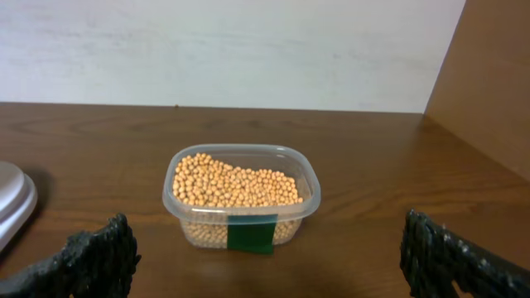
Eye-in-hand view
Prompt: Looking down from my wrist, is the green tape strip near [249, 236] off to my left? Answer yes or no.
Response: yes

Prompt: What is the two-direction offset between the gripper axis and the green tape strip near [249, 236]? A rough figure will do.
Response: Shift 1 centimetre to the left and 12 centimetres down.

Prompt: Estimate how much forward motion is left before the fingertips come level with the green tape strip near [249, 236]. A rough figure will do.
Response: I'd say 13 centimetres.

